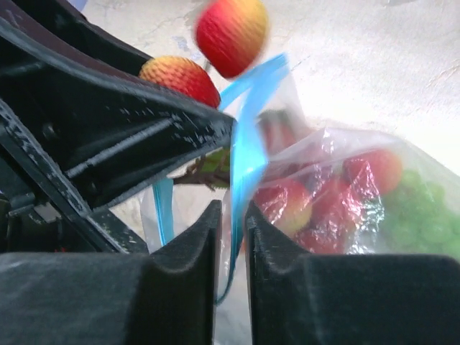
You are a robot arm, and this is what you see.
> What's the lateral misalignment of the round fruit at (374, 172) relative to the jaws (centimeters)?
right 12.7
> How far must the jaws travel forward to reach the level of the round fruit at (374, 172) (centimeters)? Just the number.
7.9
